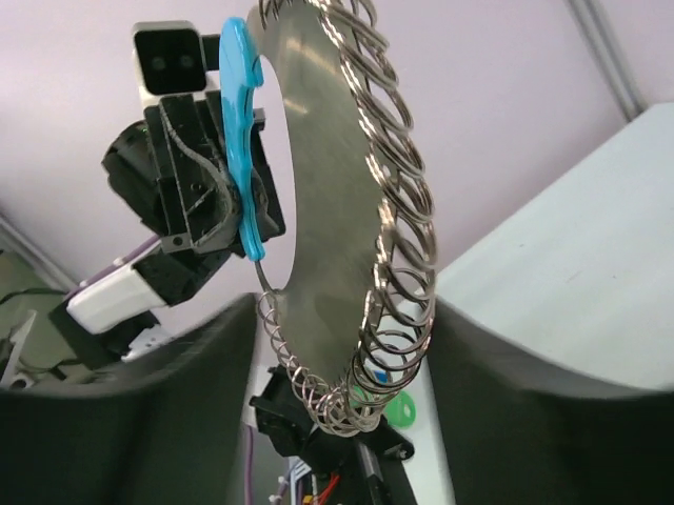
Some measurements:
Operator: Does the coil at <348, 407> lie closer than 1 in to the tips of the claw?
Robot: no
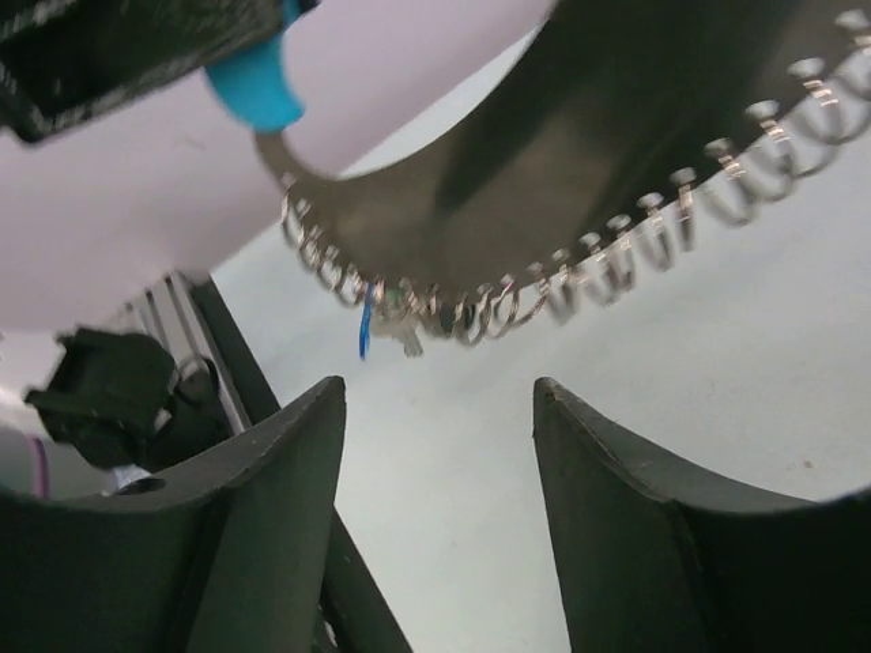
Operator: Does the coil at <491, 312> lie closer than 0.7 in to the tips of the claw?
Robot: no
